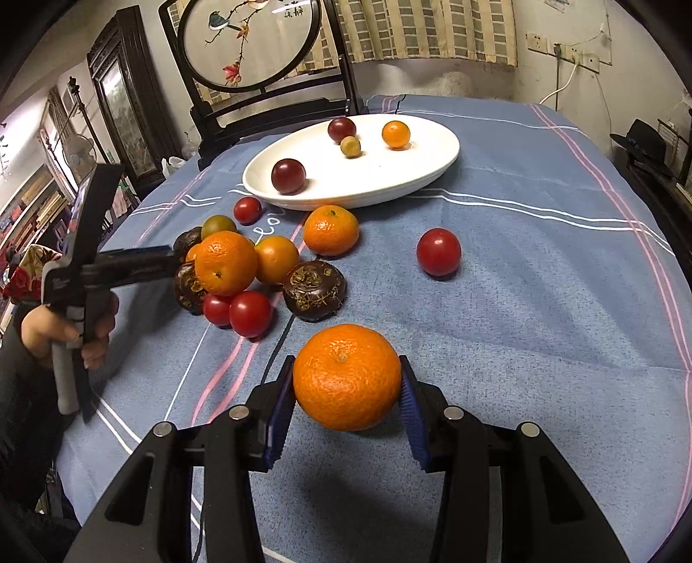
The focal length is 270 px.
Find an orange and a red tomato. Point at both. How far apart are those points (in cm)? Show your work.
Orange: pixel (347, 372), depth ≈ 9.2 cm
Red tomato: pixel (438, 253), depth ≈ 15.9 cm
Difference across the image ≈ 7.8 cm
Depth difference = 15.9 − 9.2 = 6.7 cm
Distance = √(difference across the image² + depth difference²) = √(7.8² + 6.7²) = 10.3 cm
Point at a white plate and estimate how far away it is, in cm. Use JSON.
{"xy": [383, 174], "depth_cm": 26.8}
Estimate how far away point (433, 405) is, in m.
0.080
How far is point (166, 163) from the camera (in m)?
1.020
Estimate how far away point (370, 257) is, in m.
0.199
